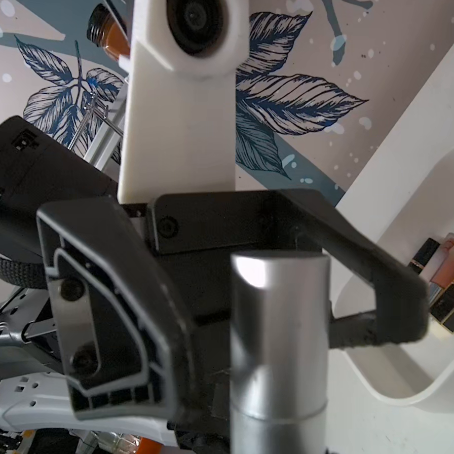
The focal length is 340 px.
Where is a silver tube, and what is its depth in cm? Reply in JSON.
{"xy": [279, 282], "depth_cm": 7.0}
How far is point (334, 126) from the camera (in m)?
0.62
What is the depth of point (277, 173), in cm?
63.3
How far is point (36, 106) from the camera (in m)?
0.51
